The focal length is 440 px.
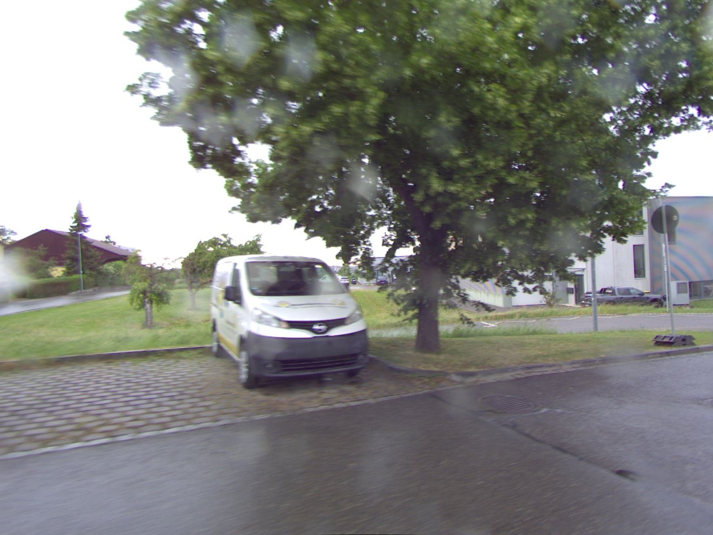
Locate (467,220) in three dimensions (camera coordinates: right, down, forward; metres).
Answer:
(1.53, -0.62, 6.00)

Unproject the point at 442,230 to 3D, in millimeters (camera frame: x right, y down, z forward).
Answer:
(1679, -696, 8502)

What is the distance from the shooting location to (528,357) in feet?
23.7

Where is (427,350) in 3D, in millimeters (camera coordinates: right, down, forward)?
(1288, 1452, 7944)

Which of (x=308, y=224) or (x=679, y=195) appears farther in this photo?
(x=679, y=195)

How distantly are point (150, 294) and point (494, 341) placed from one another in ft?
89.4

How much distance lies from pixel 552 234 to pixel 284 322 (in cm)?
414

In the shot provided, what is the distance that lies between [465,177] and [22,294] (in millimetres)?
63422

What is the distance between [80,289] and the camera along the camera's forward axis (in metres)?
61.7

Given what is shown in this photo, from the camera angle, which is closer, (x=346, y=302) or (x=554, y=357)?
(x=346, y=302)

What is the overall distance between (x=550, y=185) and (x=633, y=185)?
1.58m

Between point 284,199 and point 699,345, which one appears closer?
point 284,199

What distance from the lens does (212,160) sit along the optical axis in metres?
5.94

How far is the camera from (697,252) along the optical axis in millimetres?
35674

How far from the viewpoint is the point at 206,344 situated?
867 centimetres

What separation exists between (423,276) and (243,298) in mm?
3542

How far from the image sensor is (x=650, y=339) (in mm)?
9160

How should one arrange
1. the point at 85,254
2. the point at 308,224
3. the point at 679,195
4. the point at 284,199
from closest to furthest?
the point at 308,224
the point at 284,199
the point at 679,195
the point at 85,254

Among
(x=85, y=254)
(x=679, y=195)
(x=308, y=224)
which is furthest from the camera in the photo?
(x=85, y=254)

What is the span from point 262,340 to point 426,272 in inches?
147

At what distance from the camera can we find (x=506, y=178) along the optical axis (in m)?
5.48

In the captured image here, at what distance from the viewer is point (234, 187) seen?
941 centimetres

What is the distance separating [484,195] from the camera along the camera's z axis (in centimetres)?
609
